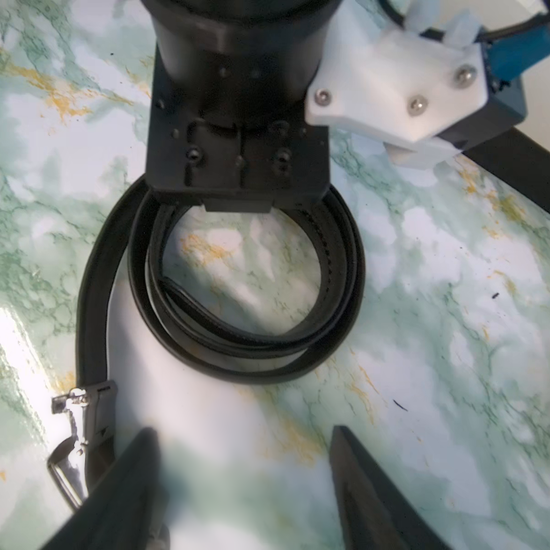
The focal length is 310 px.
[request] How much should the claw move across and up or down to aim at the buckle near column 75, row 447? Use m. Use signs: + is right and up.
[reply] -0.079, -0.051
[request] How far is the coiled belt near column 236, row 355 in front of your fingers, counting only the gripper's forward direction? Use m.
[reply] 0.068
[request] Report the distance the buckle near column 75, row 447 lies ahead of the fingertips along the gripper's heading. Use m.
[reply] 0.034
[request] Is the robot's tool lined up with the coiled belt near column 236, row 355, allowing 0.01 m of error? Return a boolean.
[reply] false
